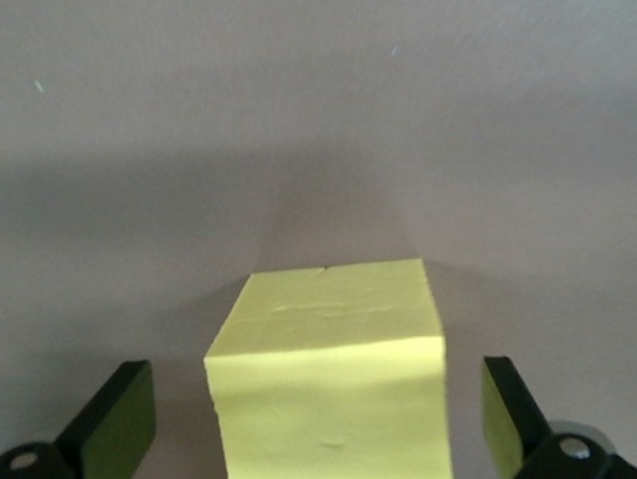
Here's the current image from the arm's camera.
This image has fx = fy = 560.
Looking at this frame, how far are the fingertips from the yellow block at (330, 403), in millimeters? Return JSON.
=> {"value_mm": 33}
